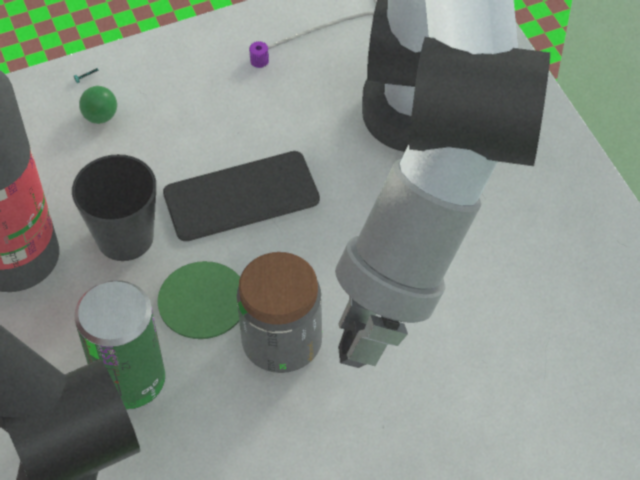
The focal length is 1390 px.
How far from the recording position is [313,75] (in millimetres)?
1493

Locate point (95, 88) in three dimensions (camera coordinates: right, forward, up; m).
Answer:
(-0.232, 1.434, 0.157)

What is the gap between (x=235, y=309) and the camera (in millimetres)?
1319

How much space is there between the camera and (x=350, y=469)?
1.23 meters

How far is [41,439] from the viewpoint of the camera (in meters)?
0.82

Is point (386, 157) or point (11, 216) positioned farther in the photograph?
point (386, 157)

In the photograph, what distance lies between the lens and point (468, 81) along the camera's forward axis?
981 millimetres

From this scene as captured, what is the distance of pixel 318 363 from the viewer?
128.9 centimetres

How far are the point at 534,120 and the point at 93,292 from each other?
42.7cm

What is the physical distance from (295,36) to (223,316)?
36.6 centimetres

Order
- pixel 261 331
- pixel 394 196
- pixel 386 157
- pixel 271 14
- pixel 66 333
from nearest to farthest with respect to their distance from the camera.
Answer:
1. pixel 394 196
2. pixel 261 331
3. pixel 66 333
4. pixel 386 157
5. pixel 271 14

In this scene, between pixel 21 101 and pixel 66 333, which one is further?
pixel 21 101

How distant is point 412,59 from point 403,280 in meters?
0.35

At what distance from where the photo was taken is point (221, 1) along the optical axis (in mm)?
2701

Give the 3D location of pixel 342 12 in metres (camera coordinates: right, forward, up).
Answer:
(0.025, 1.546, 0.254)

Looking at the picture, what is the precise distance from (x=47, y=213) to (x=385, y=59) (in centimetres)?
35.6

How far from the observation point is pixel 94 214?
4.447 ft
